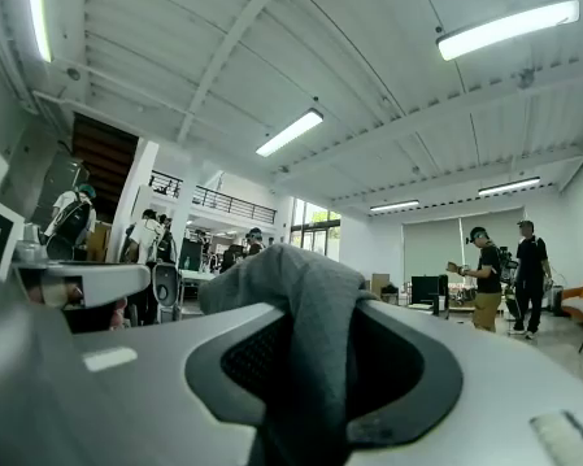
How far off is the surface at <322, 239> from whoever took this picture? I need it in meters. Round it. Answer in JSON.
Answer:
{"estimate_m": 5.4}
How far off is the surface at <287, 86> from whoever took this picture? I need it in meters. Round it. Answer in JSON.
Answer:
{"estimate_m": 1.7}
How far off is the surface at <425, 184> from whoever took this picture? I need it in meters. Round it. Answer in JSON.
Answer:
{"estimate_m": 3.1}
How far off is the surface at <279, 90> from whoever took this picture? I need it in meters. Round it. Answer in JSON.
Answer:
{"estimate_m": 1.8}
